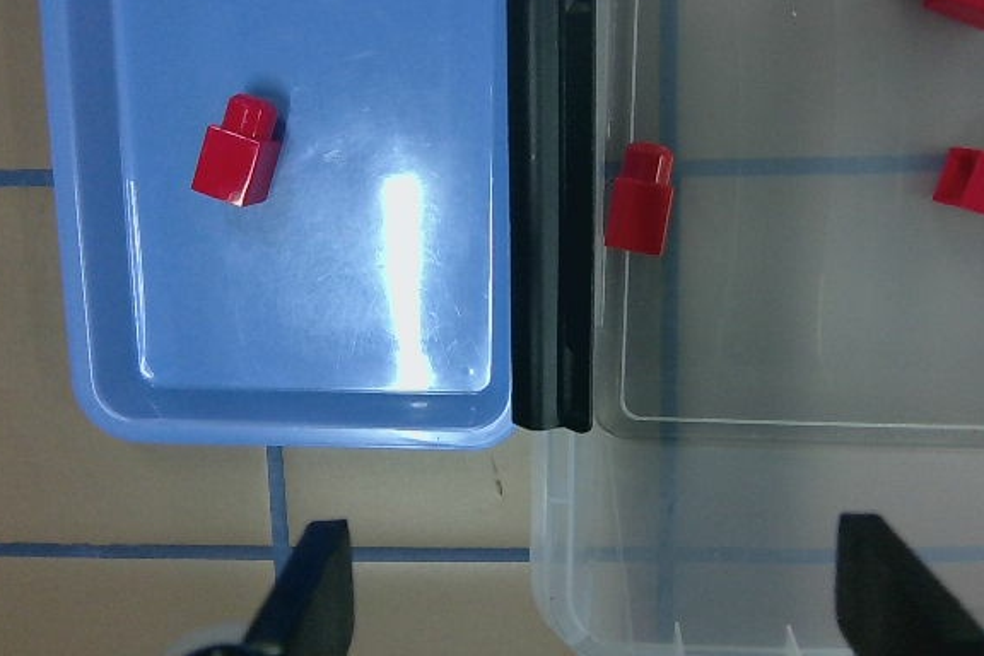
Query: Planning a pinch grasp on the red block at (240,152): how wide is it, in cm? Tell me briefly.
Result: The red block at (240,152) has a width of 4.0 cm.
Query: Okay, and how long is the red block at (240,152), in cm? Tell me briefly.
Result: The physical length of the red block at (240,152) comes to roughly 5.7 cm.
Query: How much distance separates the camera from the red block at (240,152), in cm? Tell me briefly.
Result: From the viewpoint of this photo, the red block at (240,152) is 42.1 cm away.
